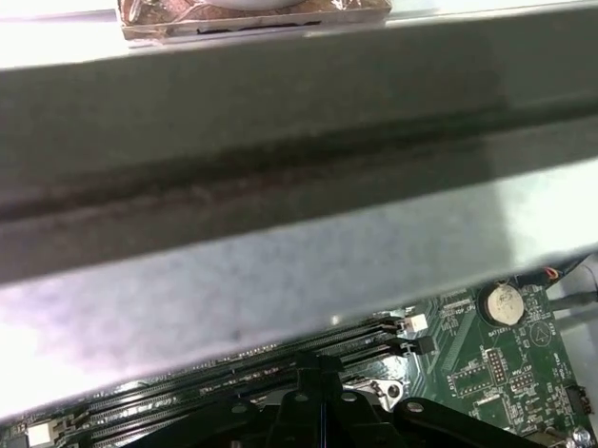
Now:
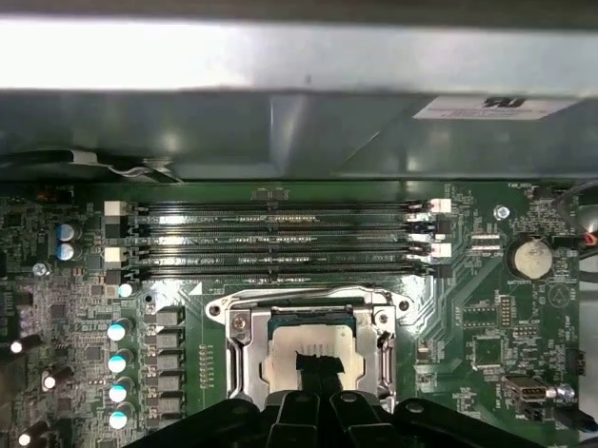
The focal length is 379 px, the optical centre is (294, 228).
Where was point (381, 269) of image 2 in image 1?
[360, 358]
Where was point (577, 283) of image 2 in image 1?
[552, 316]
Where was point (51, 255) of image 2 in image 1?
out of view
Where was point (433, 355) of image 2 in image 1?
hidden
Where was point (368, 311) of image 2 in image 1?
hidden
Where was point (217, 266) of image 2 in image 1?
[176, 406]
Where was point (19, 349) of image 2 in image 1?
out of view
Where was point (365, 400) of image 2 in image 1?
on the gripper
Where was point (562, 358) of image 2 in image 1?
[565, 399]
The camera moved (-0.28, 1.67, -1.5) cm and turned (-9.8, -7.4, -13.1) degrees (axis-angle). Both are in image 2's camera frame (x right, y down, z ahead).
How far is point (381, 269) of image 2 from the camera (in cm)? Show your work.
In image 1: (360, 358)
Lens distortion: small
With the camera's turn undone = (360, 358) rotated by (9.8, 7.4, 13.1) degrees = (384, 308)
Shift in y = 308 - 269 = 39 px
Pixels from centre = 308 - 228 = 80 px
Depth = (focal length × move down - pixels from centre × move ahead) / shift = (379 × 1.67 - 80 × (-1.5)) / 39 = (632.93 - (-120)) / 39 = 752.93 / 39 = 19.3 cm
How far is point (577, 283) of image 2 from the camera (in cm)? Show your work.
In image 1: (552, 316)
Lens distortion: small
With the camera's turn undone = (552, 316) rotated by (9.8, 7.4, 13.1) degrees = (596, 320)
Shift in y = 320 - 283 = 37 px
Pixels from centre = 320 - 228 = 92 px
Depth = (focal length × move down - pixels from centre × move ahead) / shift = (379 × 1.67 - 92 × (-1.5)) / 37 = (632.93 - (-138)) / 37 = 770.93 / 37 = 20.8 cm
